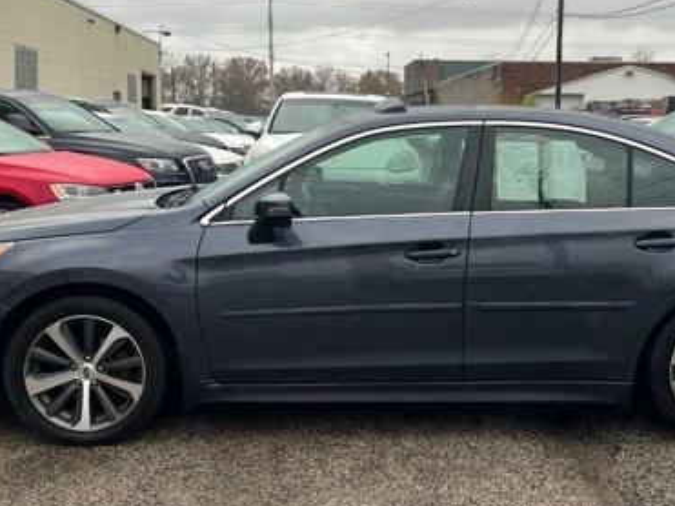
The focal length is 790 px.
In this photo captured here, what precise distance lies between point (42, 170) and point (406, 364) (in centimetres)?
475

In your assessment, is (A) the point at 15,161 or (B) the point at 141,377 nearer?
(B) the point at 141,377

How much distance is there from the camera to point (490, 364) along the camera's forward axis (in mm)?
3558

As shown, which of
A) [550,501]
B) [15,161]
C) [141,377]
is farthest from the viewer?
[15,161]

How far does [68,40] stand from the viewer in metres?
28.5

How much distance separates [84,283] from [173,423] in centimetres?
83

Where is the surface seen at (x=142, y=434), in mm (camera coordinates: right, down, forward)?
(-881, 821, 3847)

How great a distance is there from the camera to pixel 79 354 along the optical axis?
3704mm

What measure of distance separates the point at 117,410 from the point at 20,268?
0.76 metres

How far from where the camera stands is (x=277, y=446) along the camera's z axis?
3694 millimetres

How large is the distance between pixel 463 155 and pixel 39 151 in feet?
18.5

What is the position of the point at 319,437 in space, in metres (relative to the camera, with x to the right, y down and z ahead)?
(-0.08, 0.84, 3.77)

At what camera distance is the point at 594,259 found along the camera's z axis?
11.2 feet

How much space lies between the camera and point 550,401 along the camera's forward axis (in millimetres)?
3596

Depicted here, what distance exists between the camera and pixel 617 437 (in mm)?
3675

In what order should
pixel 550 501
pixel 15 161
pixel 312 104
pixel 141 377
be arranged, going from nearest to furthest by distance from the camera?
pixel 550 501, pixel 141 377, pixel 15 161, pixel 312 104

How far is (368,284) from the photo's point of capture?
351cm

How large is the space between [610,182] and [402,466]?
5.13ft

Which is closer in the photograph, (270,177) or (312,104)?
(270,177)

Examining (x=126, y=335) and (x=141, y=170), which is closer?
(x=126, y=335)

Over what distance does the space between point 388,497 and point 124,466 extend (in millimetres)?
1147

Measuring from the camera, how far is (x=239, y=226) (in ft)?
11.9

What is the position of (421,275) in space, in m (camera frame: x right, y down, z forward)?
(0.37, 0.10, 3.49)
